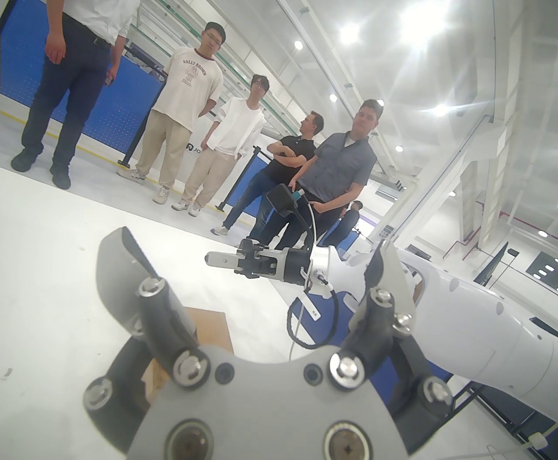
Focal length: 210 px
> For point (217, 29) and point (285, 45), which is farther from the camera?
point (285, 45)
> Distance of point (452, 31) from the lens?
10.8 ft
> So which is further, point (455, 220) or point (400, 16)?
point (455, 220)
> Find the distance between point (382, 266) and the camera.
0.3 ft
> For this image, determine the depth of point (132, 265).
0.3 ft
